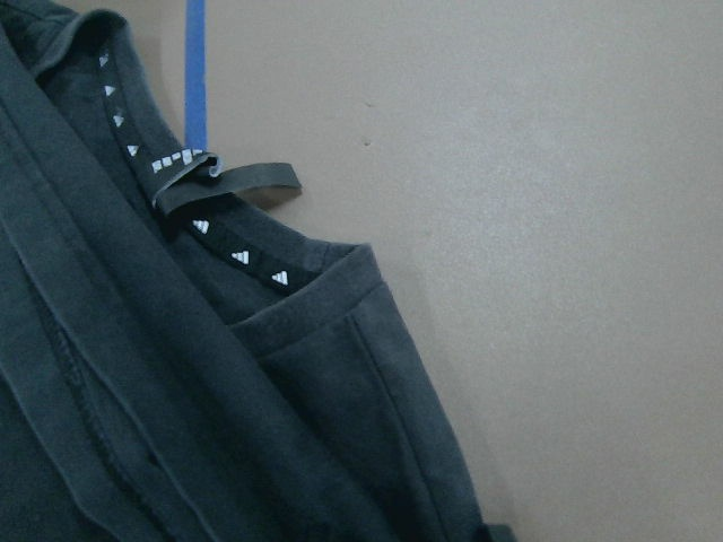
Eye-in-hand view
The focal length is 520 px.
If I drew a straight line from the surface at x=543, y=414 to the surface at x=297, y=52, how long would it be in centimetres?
19.4
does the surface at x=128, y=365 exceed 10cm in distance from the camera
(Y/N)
Y
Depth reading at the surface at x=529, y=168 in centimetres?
21.0
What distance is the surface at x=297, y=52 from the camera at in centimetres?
25.1
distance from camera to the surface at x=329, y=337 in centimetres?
17.4
